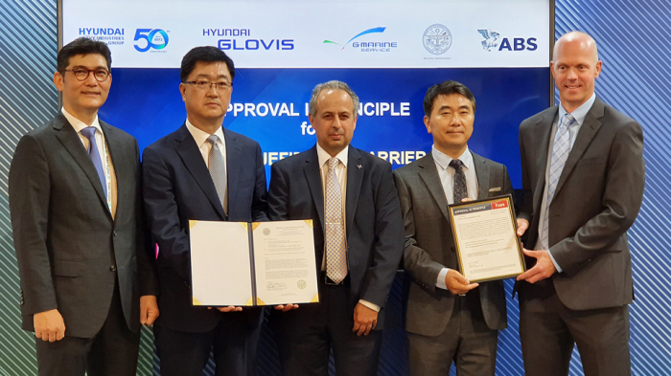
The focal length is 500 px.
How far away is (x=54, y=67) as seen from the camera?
3.46m

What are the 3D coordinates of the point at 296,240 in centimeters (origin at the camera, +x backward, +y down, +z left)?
(-250, 26, 19)

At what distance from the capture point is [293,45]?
11.6 feet

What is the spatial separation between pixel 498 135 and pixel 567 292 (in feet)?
4.51

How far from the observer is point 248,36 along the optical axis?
354cm

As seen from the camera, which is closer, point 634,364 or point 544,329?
point 544,329

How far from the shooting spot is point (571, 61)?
2.71m

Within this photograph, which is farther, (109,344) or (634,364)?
(634,364)

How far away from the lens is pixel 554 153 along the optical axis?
2740mm

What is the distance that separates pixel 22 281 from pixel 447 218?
210cm

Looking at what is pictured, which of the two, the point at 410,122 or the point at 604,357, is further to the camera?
the point at 410,122

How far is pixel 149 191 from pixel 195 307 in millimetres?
625

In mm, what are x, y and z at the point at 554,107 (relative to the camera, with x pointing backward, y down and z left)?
(-2926, -471, -1281)

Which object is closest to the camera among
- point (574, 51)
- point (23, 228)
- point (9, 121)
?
point (23, 228)

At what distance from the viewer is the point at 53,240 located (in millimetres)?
2369

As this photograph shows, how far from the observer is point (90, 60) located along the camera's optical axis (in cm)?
253

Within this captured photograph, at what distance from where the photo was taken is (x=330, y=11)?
3.58 meters

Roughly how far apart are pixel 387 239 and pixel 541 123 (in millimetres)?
1127

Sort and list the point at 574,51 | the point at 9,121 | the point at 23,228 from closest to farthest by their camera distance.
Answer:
the point at 23,228 < the point at 574,51 < the point at 9,121

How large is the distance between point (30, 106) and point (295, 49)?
1867 millimetres

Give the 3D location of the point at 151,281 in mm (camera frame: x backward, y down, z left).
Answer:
(-2537, 476, 931)

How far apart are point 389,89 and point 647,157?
1.95m

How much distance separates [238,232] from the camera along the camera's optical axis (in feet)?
8.04
